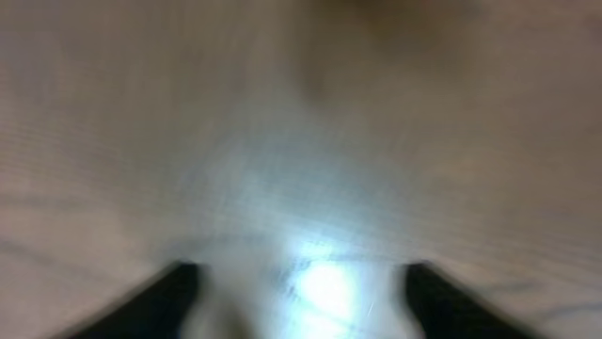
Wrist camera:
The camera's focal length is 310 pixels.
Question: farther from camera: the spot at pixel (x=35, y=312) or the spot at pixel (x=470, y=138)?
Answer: The spot at pixel (x=35, y=312).

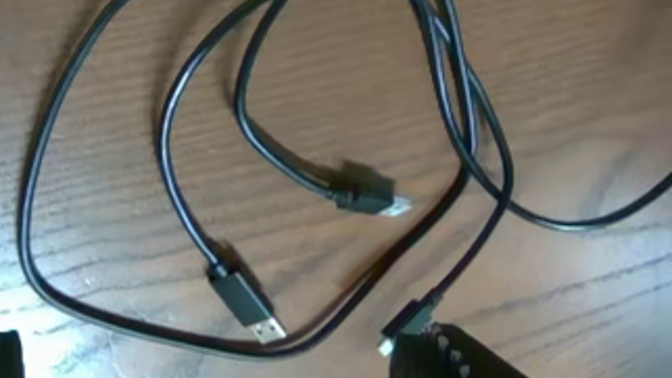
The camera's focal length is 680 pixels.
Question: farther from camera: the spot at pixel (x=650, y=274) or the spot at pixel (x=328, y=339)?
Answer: The spot at pixel (x=650, y=274).

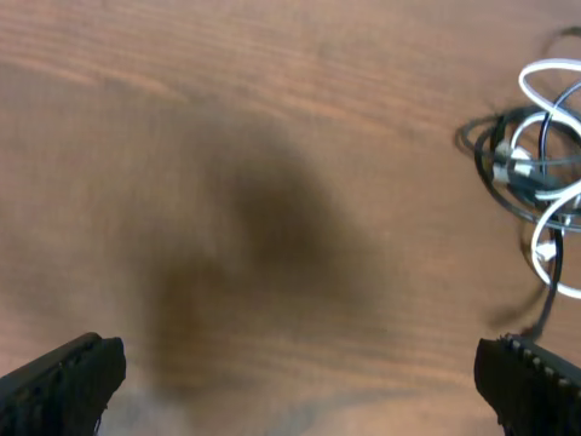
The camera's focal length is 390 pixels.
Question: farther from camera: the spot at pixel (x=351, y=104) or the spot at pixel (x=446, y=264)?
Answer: The spot at pixel (x=351, y=104).

